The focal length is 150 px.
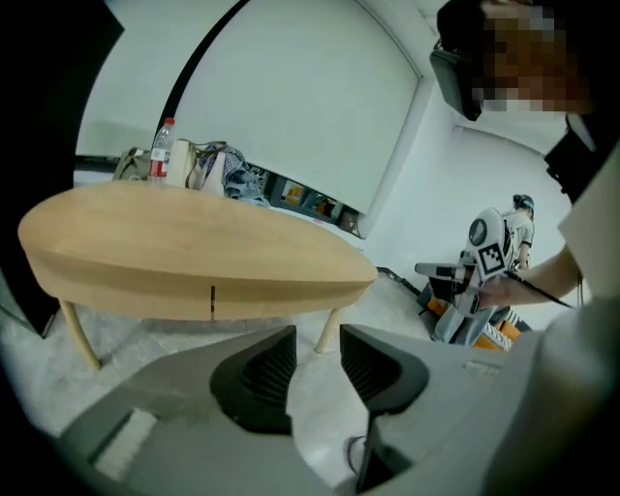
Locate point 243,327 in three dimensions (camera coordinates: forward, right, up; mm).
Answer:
(539, -289, -333)

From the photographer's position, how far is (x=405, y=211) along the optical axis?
1.510 metres

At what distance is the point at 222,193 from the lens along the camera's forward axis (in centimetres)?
58.9

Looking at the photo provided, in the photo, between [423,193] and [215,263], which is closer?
[215,263]

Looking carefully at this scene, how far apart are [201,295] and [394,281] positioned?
7.207 feet

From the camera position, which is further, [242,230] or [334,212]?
[334,212]

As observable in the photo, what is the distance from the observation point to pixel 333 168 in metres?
1.057

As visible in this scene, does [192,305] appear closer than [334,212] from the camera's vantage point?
Yes

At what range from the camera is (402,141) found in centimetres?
111.9

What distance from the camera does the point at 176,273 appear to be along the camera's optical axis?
138mm

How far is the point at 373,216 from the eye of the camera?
4.498 ft

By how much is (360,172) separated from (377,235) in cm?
67.5

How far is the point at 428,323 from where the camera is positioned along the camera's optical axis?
113.0 centimetres

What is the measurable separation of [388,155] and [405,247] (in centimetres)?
131.5

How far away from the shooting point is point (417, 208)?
1604mm

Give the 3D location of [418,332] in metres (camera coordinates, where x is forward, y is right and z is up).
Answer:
(0.944, 0.883, -0.691)

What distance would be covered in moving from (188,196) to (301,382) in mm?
747

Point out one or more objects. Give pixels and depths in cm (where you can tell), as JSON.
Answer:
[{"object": "coffee table", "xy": [193, 253], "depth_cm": 17.7}, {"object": "bottle", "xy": [162, 151]}]
